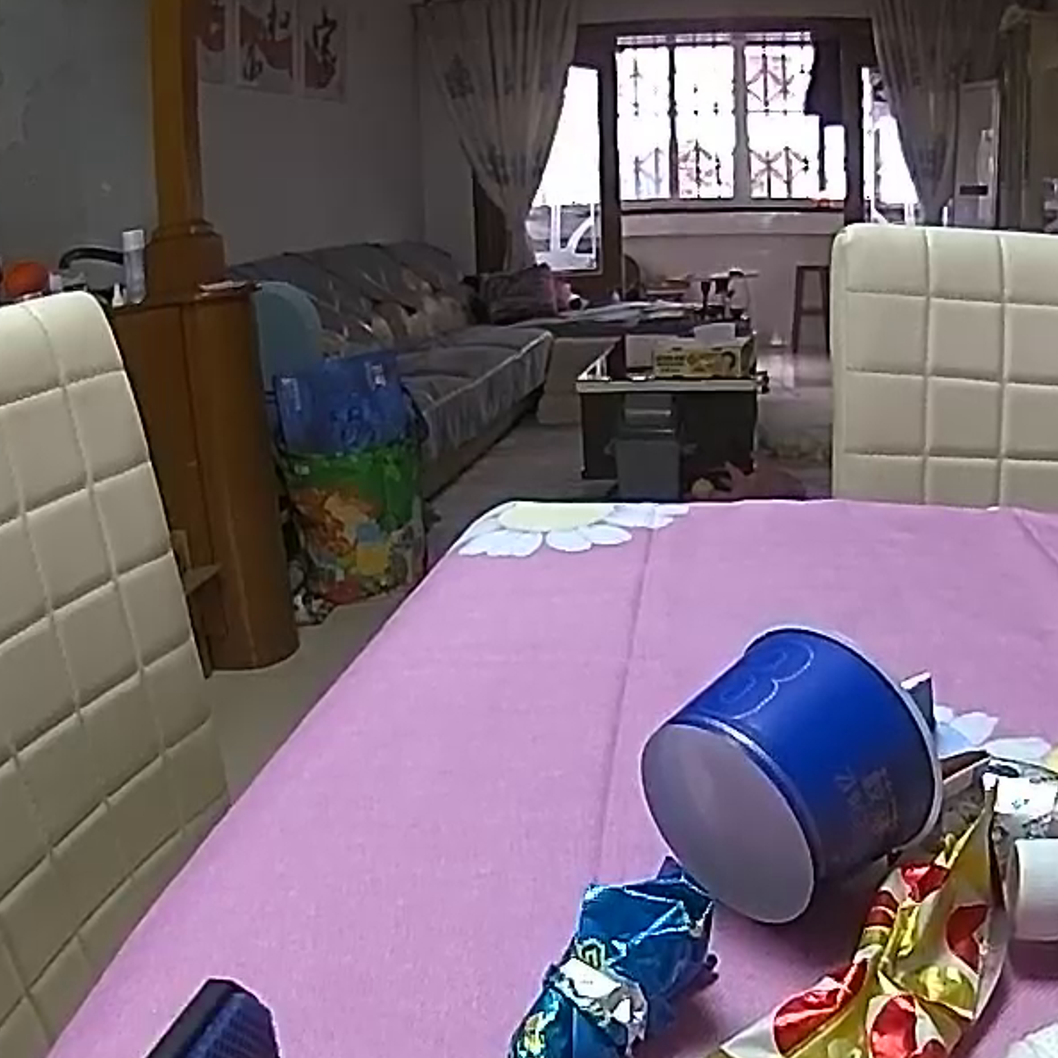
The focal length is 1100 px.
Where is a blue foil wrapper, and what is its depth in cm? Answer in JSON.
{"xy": [632, 958], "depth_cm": 28.9}
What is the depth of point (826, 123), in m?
5.255
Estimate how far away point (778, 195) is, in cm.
537.9
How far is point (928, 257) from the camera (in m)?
0.846
